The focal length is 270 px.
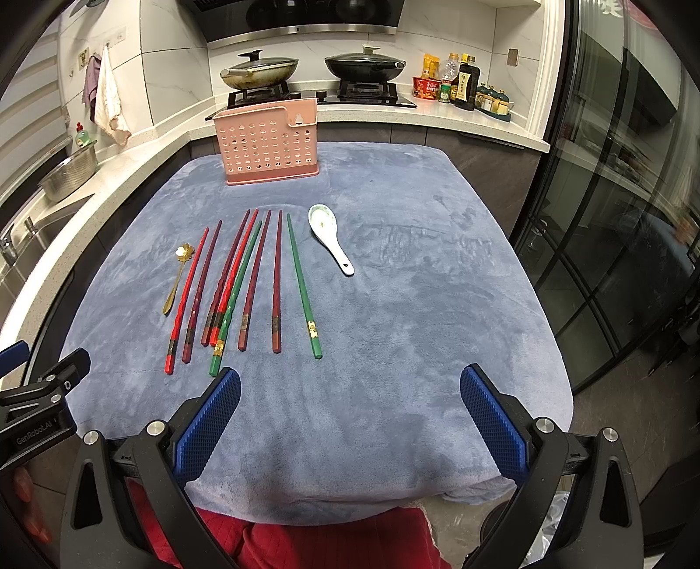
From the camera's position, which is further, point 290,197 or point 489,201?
point 489,201

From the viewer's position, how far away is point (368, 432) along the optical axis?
0.204 m

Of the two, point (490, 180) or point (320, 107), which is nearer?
point (320, 107)

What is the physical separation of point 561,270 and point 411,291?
96.8 cm

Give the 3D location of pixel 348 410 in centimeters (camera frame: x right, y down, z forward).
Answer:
(-0.3, 9.8, 21.6)

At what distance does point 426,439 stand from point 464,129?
35.81 inches

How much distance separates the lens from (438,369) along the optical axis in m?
0.241

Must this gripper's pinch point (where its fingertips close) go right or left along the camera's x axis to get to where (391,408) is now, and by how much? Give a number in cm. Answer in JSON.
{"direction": "right", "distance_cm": 3.3}

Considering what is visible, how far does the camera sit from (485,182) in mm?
898

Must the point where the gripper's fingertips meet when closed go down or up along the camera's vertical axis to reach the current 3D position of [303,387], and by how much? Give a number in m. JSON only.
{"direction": "down", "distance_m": 0.046}

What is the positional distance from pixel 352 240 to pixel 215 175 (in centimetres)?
38.4

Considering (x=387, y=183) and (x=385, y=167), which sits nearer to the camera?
(x=387, y=183)

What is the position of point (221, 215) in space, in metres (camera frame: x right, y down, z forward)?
(-0.215, -0.131, 0.398)

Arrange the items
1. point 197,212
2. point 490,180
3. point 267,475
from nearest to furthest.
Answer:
1. point 267,475
2. point 197,212
3. point 490,180

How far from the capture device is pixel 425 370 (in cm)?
24.0

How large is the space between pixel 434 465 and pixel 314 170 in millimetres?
498

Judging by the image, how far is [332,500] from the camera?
17.0 cm

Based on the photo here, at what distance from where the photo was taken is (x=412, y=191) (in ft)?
1.476

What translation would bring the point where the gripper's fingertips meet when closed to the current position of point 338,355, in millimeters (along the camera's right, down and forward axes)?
(-14, 21, 122)

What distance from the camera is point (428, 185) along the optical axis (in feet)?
1.528

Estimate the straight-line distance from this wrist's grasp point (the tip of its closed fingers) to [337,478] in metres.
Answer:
0.119

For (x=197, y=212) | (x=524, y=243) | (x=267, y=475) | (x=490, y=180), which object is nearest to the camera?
(x=267, y=475)

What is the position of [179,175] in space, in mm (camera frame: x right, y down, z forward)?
(-422, -291, 517)

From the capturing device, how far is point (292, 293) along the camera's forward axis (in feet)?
0.979

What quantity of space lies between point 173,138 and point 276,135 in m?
0.520

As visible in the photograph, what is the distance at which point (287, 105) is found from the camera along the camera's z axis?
0.406m

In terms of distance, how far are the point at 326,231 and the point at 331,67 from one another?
895mm
